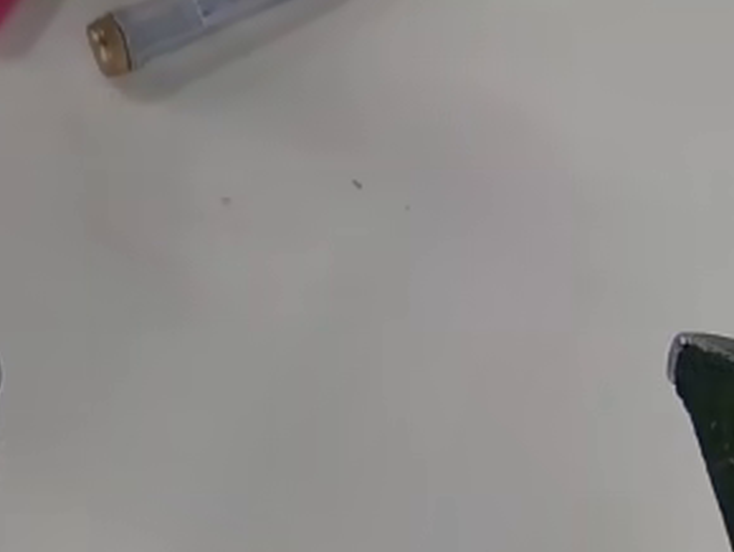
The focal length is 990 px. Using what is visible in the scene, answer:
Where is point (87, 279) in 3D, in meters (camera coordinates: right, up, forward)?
(-0.055, -0.001, 0.191)

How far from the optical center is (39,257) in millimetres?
191

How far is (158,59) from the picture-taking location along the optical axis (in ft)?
0.69

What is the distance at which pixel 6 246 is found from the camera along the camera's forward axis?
0.19 m

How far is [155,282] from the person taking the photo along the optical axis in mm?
193

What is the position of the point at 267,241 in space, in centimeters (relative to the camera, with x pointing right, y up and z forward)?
(-2.0, 0.7, 19.9)

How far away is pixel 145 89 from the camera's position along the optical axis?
20.8 cm

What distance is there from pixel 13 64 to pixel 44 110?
13mm

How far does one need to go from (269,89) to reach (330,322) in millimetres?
54

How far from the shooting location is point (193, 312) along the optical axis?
19.1 cm

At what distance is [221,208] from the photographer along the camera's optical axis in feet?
0.66

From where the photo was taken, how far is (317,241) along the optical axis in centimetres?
20.1

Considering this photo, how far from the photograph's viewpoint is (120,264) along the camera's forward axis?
193 mm

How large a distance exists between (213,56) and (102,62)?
0.079ft

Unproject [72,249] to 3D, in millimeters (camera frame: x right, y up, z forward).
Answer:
(-59, 5, 193)
